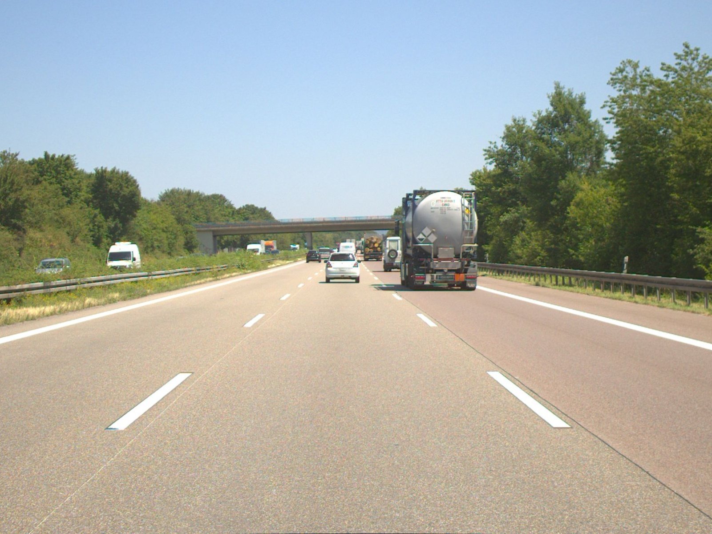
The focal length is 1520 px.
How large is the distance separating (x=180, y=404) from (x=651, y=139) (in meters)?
49.9

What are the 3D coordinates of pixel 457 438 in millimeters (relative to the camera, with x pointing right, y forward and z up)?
(820, 12296, -1377)

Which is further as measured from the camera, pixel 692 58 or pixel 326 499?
pixel 692 58

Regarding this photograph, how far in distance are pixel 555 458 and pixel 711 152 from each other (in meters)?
45.5

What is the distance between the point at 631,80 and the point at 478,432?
53830 mm

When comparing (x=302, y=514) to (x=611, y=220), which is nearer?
(x=302, y=514)

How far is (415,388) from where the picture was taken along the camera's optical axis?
55.3 ft

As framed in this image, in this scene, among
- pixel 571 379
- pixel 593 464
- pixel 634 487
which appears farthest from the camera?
pixel 571 379

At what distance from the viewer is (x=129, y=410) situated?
14438 millimetres

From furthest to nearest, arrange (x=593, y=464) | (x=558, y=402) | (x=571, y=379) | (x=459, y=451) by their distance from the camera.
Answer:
1. (x=571, y=379)
2. (x=558, y=402)
3. (x=459, y=451)
4. (x=593, y=464)

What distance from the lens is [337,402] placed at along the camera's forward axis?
1524cm

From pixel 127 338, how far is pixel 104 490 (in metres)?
16.6

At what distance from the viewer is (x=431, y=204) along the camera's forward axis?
58.9 meters

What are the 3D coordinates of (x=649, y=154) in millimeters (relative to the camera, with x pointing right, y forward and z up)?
(12072, 62740, 4604)

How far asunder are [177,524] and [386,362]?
39.9 ft

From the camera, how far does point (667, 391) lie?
16261 mm

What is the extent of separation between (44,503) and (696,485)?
4128 millimetres

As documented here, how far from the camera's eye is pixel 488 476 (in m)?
10.3

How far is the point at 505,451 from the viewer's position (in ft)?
38.0

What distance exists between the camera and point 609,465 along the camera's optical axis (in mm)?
10771

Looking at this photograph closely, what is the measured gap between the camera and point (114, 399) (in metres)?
15.4

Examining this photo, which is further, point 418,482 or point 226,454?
point 226,454

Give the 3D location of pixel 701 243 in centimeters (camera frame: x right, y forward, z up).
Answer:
(1263, 5571, 86)
